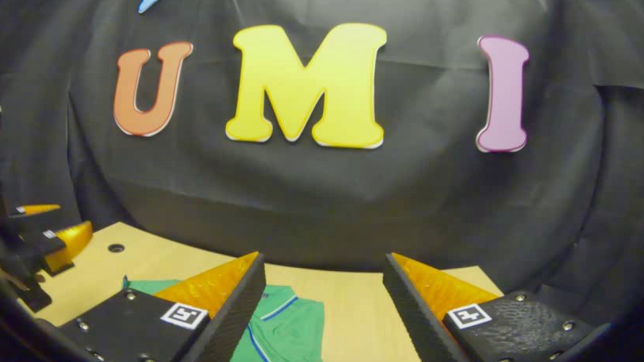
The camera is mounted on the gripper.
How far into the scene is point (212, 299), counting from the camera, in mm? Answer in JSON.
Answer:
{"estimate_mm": 93}
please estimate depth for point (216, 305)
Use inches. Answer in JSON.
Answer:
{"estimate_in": 3.5}
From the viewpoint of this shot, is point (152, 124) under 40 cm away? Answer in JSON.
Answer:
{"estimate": false}
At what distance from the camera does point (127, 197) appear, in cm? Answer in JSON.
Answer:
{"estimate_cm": 61.7}
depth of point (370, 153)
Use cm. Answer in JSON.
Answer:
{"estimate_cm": 52.6}
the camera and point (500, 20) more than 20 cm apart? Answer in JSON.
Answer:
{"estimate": true}
